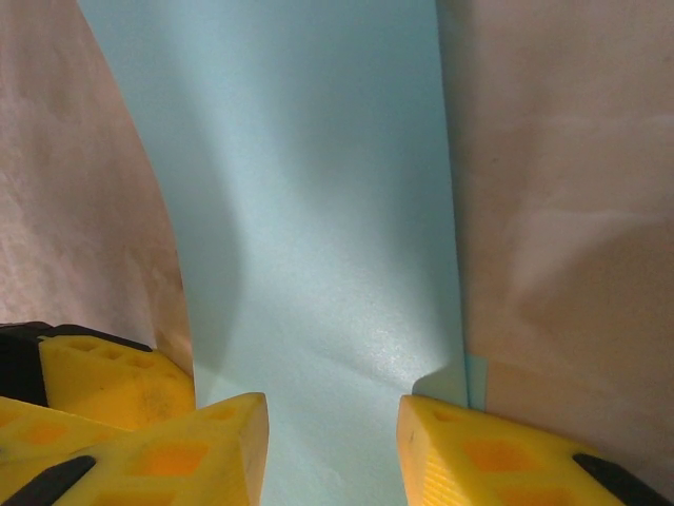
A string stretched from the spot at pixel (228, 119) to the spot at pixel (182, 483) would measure 3 inches.
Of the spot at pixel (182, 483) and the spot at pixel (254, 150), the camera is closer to the spot at pixel (182, 483).
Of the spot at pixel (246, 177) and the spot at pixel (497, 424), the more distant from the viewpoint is the spot at pixel (246, 177).
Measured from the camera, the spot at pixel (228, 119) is 4 inches away.
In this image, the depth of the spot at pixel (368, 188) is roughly 3 inches.
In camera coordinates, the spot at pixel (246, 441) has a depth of 3 inches.
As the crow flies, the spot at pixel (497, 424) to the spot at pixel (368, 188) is 2 inches.
